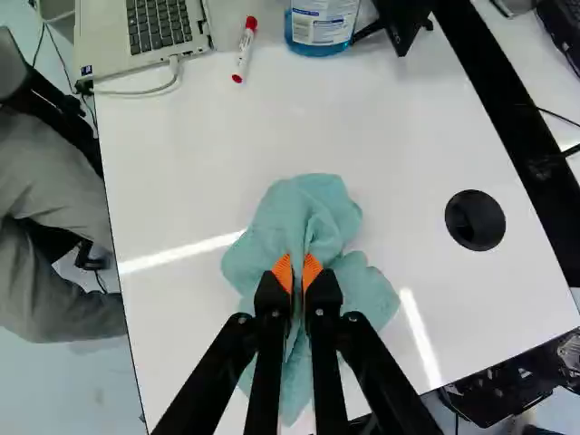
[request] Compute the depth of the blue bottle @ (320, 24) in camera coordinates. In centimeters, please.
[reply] approximately 30.4 centimeters
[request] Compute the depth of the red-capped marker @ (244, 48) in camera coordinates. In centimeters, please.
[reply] approximately 34.0 centimeters
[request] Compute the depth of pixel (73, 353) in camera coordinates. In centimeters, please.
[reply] approximately 91.3 centimeters
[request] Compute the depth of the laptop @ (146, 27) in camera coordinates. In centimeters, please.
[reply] approximately 34.0 centimeters
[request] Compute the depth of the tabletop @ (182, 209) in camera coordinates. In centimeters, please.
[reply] approximately 30.3 centimeters
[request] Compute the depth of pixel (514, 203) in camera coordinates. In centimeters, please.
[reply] approximately 31.8 centimeters
